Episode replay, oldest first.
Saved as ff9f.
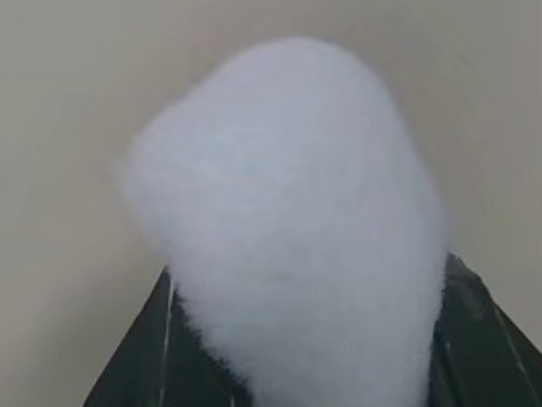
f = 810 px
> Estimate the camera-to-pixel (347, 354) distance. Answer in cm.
6.8 cm from the camera.
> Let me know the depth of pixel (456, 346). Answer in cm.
Looks like 6.9 cm.
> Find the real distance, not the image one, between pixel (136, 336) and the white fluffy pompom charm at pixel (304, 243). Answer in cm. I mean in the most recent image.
Roughly 1.7 cm.
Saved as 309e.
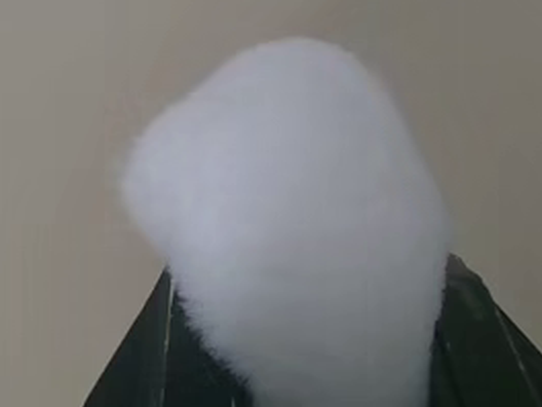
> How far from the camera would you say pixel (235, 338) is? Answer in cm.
6.6 cm from the camera.
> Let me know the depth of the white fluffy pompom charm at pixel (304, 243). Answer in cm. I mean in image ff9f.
That's 6.8 cm.
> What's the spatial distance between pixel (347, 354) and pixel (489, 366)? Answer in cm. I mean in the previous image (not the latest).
The distance is about 1.2 cm.
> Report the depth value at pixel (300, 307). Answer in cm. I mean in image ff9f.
6.7 cm or so.
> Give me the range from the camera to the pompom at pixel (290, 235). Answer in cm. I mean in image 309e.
I'd estimate 6.6 cm.
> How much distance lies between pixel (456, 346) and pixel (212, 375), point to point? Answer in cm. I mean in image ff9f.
It comes to 2.1 cm.
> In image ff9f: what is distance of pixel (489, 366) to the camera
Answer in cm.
Roughly 6.8 cm.
